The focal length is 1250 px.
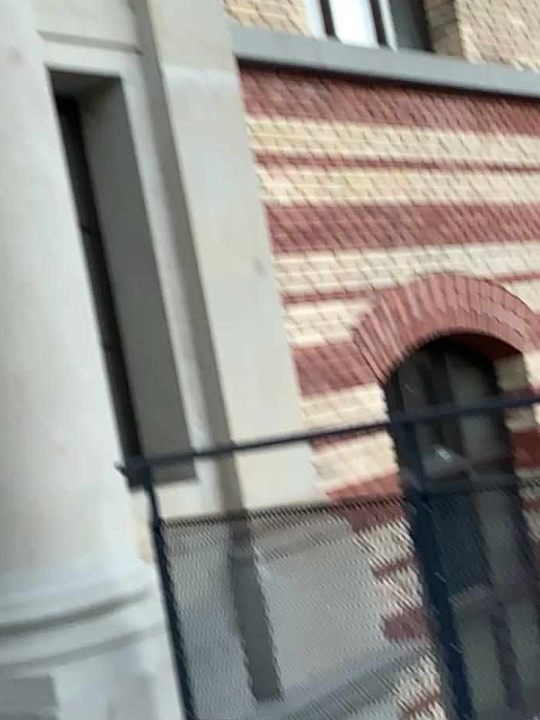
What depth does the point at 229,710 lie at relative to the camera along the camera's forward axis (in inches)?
157

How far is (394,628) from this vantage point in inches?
140

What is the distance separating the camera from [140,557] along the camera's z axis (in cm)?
428

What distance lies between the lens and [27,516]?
13.9 ft

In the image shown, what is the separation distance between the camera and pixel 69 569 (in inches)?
167

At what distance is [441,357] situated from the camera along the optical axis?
132 inches

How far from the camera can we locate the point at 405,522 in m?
3.47
